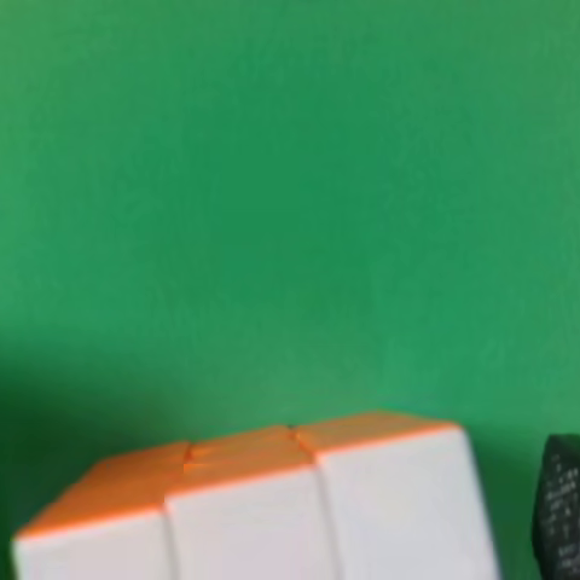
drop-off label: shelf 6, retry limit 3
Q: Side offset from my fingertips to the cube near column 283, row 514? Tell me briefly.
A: Something like 0.3 cm to the right.
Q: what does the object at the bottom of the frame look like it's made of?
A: It looks like it's made of smooth plastic.
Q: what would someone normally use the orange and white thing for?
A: It's a twisty puzzle that people turn and solve for fun.
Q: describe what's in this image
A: A close-up of part of a puzzle cube with white and orange faces on a plain green surface, with a dark speckled object at the right edge.
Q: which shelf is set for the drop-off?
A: shelf 6
